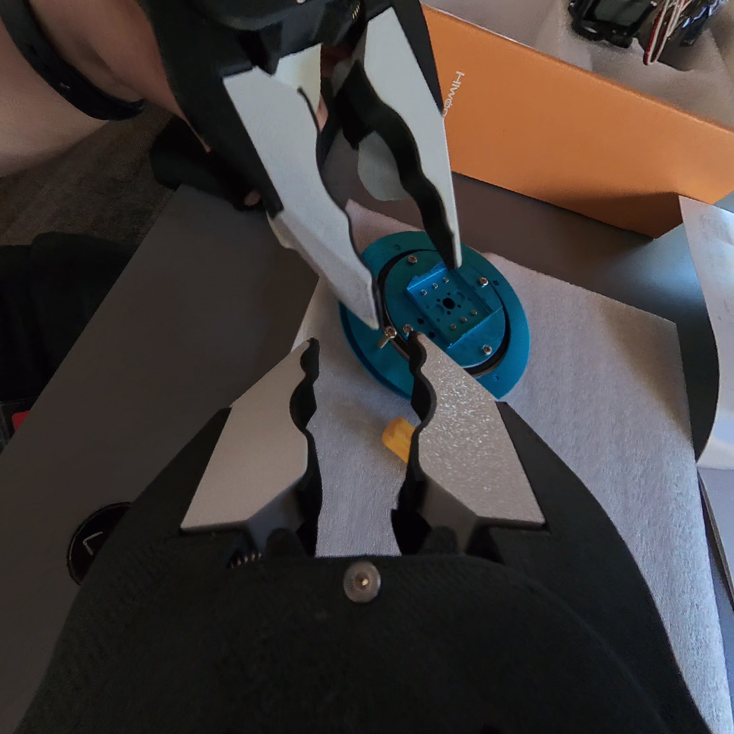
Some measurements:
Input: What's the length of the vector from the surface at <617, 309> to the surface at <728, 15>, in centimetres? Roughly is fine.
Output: roughly 30 centimetres
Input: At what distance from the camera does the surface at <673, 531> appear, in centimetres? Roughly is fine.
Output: Maybe 19 centimetres.
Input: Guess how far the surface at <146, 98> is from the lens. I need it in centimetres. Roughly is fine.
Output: The camera is 14 centimetres from the surface at <146, 98>.
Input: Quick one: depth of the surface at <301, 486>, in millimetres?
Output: The camera is 70 millimetres from the surface at <301, 486>.
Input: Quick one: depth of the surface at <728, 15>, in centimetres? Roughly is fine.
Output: The surface at <728, 15> sits about 28 centimetres away.
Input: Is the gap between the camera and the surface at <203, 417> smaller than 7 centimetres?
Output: No
